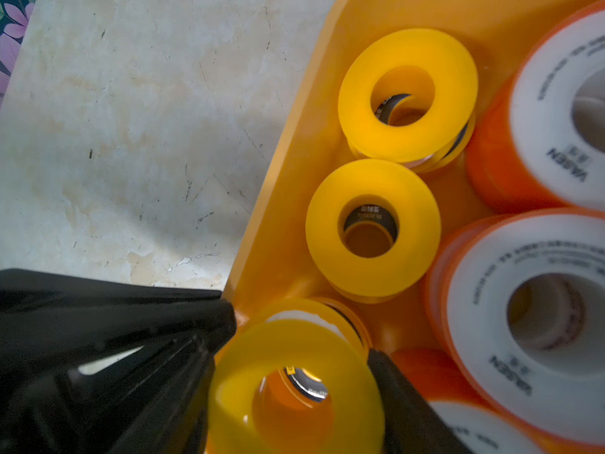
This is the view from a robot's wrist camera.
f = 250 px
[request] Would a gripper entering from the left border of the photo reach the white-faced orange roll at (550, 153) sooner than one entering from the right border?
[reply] no
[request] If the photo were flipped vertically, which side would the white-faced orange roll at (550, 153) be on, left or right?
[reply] right
